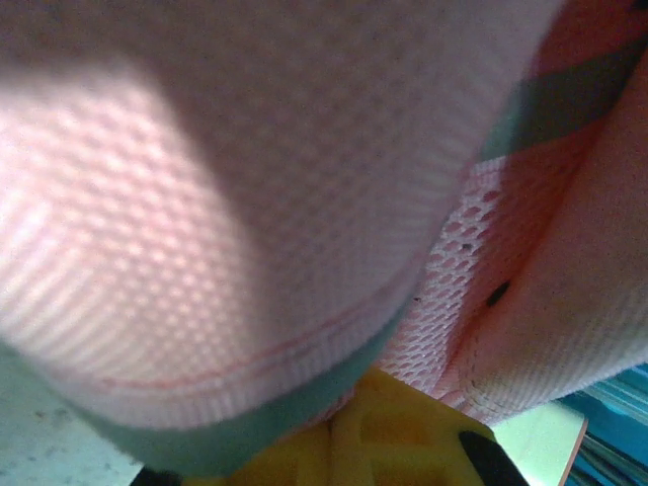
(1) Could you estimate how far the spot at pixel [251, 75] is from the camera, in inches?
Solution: I'd estimate 1.4 in.
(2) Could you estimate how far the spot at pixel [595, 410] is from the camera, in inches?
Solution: I'd estimate 29.3 in.
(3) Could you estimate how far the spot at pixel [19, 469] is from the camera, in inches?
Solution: I'd estimate 3.3 in.
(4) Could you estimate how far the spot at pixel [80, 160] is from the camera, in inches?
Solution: I'd estimate 1.4 in.
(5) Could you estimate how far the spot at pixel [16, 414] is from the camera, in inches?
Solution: I'd estimate 3.1 in.
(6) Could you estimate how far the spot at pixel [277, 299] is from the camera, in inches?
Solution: I'd estimate 1.8 in.
